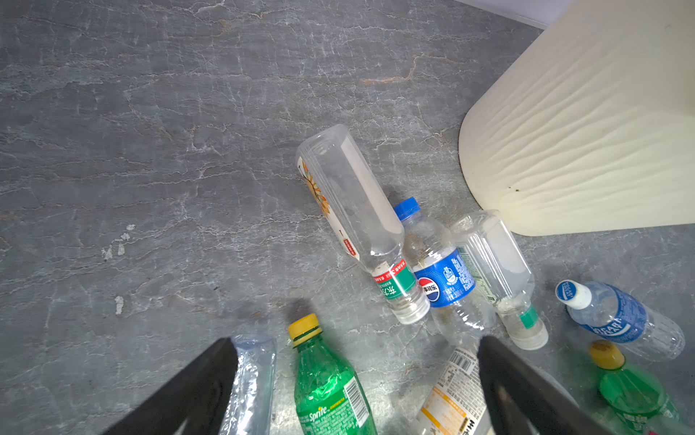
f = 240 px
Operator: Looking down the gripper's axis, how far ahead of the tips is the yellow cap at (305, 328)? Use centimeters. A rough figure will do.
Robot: 11
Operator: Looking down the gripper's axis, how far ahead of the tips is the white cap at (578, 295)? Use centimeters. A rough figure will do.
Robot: 17
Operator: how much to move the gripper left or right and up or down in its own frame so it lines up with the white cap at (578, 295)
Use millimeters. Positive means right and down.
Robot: [+292, +138]
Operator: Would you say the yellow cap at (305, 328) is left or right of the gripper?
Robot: left
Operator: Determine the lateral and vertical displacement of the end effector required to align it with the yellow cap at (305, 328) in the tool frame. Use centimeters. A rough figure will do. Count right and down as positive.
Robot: [-4, +11]
